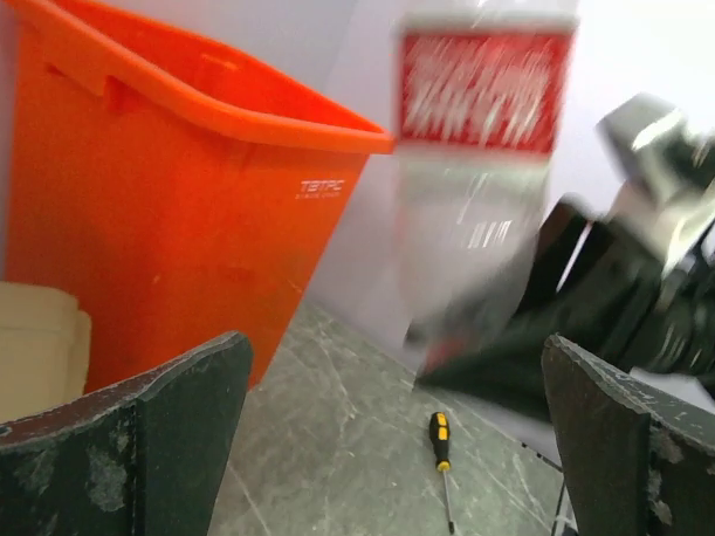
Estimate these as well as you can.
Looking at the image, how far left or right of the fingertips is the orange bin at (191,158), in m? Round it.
0.17 m left
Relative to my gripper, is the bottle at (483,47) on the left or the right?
right
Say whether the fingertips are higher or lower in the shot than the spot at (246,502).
higher
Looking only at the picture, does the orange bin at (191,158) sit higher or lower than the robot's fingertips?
higher
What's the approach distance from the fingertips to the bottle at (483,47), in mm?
92 mm
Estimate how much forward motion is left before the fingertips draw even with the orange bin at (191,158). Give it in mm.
237 mm
